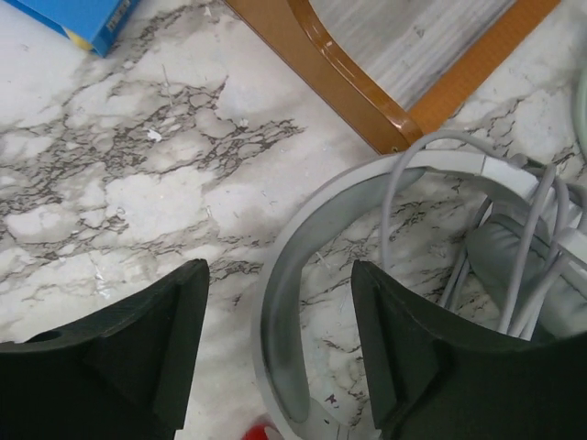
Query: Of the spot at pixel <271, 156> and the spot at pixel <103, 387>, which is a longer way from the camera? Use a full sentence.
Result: Of the pair the spot at pixel <271, 156> and the spot at pixel <103, 387>, the one farther out is the spot at pixel <271, 156>.
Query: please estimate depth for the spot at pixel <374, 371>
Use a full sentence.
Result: Relative to the camera, the spot at pixel <374, 371> sits at a depth of 11.2 cm.
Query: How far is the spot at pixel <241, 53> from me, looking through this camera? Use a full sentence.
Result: The picture puts the spot at pixel <241, 53> at a depth of 22.7 cm.
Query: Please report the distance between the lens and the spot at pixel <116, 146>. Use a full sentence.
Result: The range from the camera to the spot at pixel <116, 146> is 21.8 cm.
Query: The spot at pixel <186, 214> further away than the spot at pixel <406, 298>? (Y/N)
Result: Y
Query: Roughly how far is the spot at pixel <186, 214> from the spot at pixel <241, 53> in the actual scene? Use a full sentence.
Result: The estimated distance from the spot at pixel <241, 53> to the spot at pixel <186, 214> is 10.8 cm.
